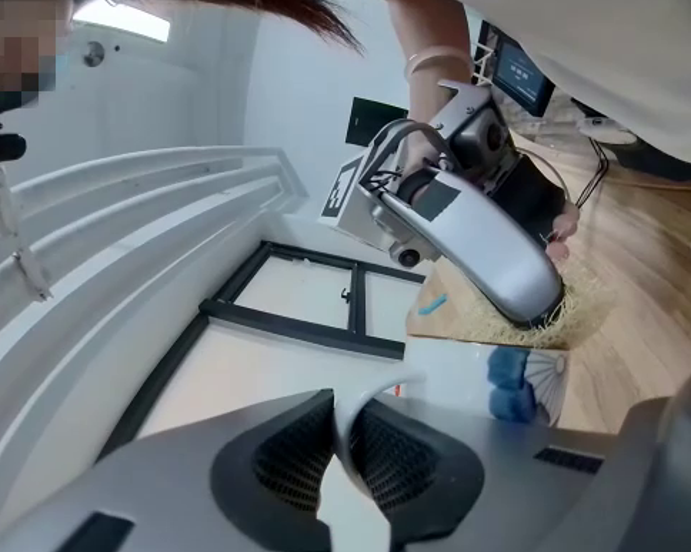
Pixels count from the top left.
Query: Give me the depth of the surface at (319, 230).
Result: 1.68 metres
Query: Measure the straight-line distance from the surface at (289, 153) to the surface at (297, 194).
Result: 0.47 metres
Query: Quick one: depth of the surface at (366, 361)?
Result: 1.10 metres
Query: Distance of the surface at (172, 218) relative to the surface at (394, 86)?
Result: 2.20 metres
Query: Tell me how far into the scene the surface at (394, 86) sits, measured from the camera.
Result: 1.69 metres
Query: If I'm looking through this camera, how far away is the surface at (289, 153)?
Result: 2.15 metres
